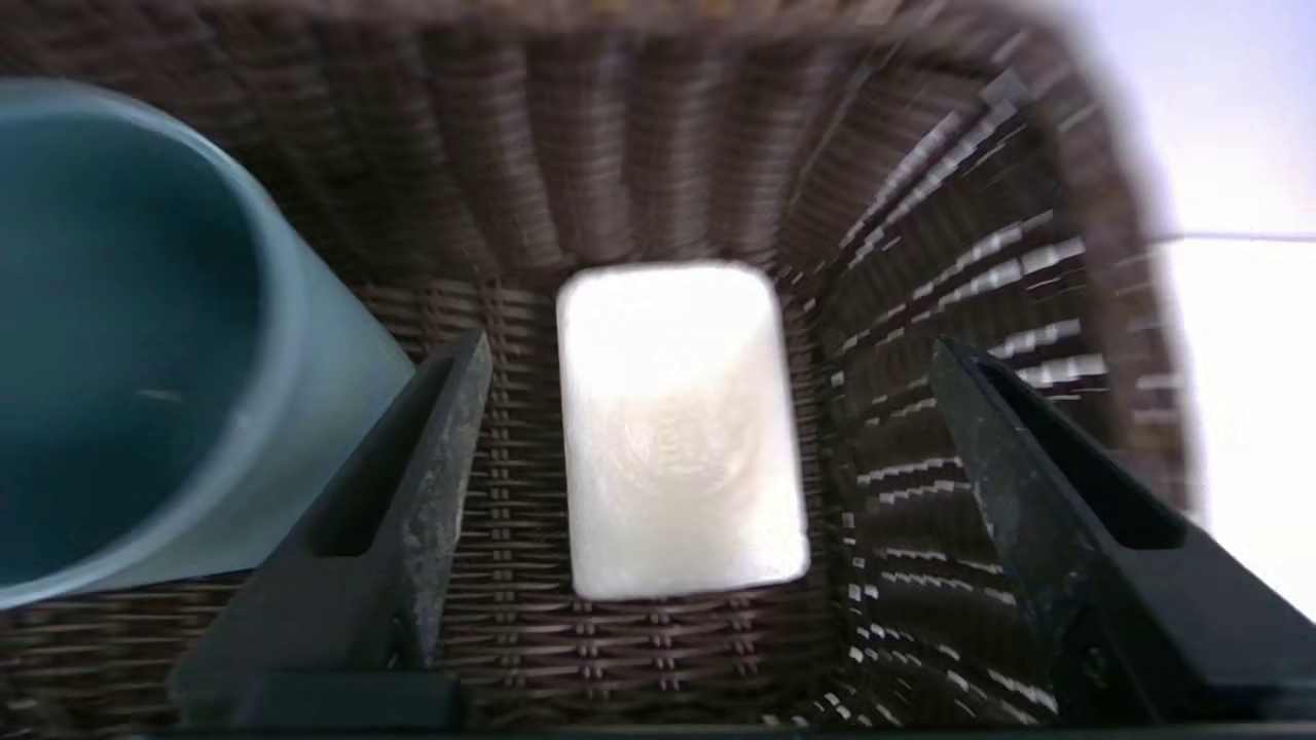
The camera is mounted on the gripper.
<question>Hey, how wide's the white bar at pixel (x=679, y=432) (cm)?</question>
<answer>around 6.1 cm</answer>
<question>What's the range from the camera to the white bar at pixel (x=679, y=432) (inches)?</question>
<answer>around 6.8 in</answer>
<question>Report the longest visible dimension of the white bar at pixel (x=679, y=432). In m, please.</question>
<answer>around 0.087 m</answer>
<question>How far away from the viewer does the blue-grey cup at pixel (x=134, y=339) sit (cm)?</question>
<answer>around 14.3 cm</answer>
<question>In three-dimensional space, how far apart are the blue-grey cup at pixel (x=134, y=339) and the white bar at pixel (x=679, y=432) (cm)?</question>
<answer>around 12.6 cm</answer>
